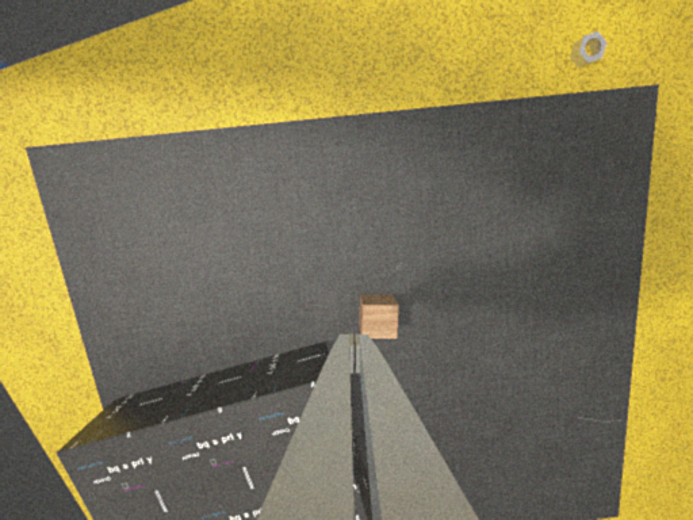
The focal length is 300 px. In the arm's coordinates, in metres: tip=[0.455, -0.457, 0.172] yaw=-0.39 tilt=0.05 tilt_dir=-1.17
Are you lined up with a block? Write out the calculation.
Block: at (378, 316)
Spot straight below the gripper: (347, 294)
Offset right in the picture ≈ 0.021 m
Offset up in the picture ≈ -0.008 m
Picture right, in the arm's axes = (cos(yaw), sin(yaw)) = (cos(-0.39), sin(-0.39)) = (0.925, -0.380)
Picture up, in the arm's axes = (-sin(yaw), cos(yaw)) = (0.380, 0.925)
Move = offset right * picture right + offset up * picture up = 0.021 * (0.925, -0.380) + (-0.008) * (0.380, 0.925) = (0.016, -0.015) m
Target = tip + move = (0.455, -0.457) + (0.016, -0.015) = (0.471, -0.472) m
Distance to move = sqrt(0.016^2 + (-0.015)^2) = 0.022 m
Lined up (within 0.02 m)? 0.022 >= 0.02, so no
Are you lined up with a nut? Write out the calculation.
Nut: at (594, 46)
Spot straight below the gripper: (347, 294)
Offset right in the picture ≈ 0.162 m
Offset up in the picture ≈ 0.171 m
Picture right, in the arm's axes = (cos(yaw), sin(yaw)) = (cos(-0.39), sin(-0.39)) = (0.925, -0.380)
Picture up, in the arm's axes = (-sin(yaw), cos(yaw)) = (0.380, 0.925)
Move = offset right * picture right + offset up * picture up = 0.162 * (0.925, -0.380) + 0.171 * (0.380, 0.925) = (0.215, 0.097) m
Target = tip + move = (0.455, -0.457) + (0.215, 0.097) = (0.670, -0.360) m
Distance to move = sqrt(0.215^2 + 0.097^2) = 0.236 m
Lined up (within 0.02 m)? 0.236 >= 0.02, so no
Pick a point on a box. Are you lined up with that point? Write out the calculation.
Box: at (200, 444)
Spot straight below the gripper: (347, 294)
Offset right in the picture ≈ -0.095 m
Offset up in the picture ≈ -0.082 m
Picture right, in the arm's axes = (cos(yaw), sin(yaw)) = (cos(-0.39), sin(-0.39)) = (0.925, -0.380)
Picture up, in the arm's axes = (-sin(yaw), cos(yaw)) = (0.380, 0.925)
Move = offset right * picture right + offset up * picture up = -0.095 * (0.925, -0.380) + (-0.082) * (0.380, 0.925) = (-0.119, -0.040) m
Target = tip + move = (0.455, -0.457) + (-0.119, -0.040) = (0.336, -0.497) m
Distance to move = sqrt((-0.119)^2 + (-0.040)^2) = 0.126 m
Lined up (within 0.02 m)? 0.126 >= 0.02, so no
